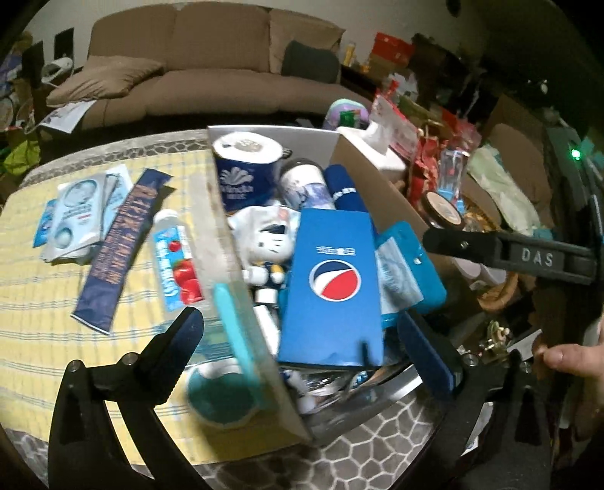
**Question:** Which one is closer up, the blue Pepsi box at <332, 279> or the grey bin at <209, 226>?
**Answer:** The blue Pepsi box is closer.

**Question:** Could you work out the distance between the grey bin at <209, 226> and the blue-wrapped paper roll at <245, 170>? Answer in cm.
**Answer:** Approximately 8.6 cm.

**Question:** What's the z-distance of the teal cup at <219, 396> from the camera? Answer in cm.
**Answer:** Around 18.0 cm.

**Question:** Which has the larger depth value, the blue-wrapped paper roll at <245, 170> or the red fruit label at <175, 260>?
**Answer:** The more distant is the blue-wrapped paper roll.

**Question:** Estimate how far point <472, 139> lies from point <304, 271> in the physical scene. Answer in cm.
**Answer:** My estimate is 61.4 cm.

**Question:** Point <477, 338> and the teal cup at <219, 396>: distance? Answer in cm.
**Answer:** Close to 45.0 cm.

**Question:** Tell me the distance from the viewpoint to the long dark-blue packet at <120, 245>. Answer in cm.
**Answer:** The depth is 24.5 cm.

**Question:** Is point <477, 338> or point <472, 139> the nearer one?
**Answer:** Point <477, 338> sits closer.

